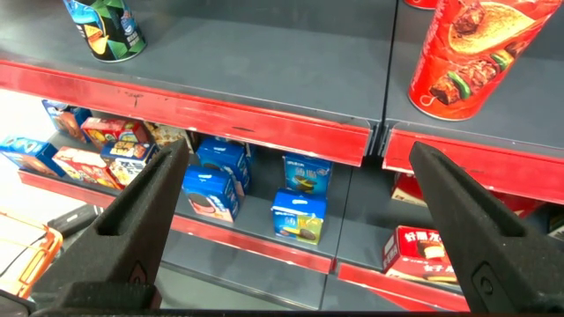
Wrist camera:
Which object lies further away from the lens, pixel 190,287 or pixel 182,40? Pixel 190,287.
Which object lies further away from the lens, pixel 266,225 or pixel 501,131? Pixel 266,225.
Which object lies further away from the lens, pixel 79,119 or pixel 338,121? Pixel 79,119.
What is the distance between pixel 190,287 and pixel 182,40, measured point to point in inches? 37.7 inches.
Give the depth of pixel 425,54 relative to the camera. Report lengths in inches. 9.8 inches.
Estimate, in the real 3D scene, the distance from pixel 425,54 to pixel 266,225. Report lengths in inches. 19.2 inches.
Now find how far pixel 501,131 is from pixel 79,119. Report lengths in inches. 33.3 inches.
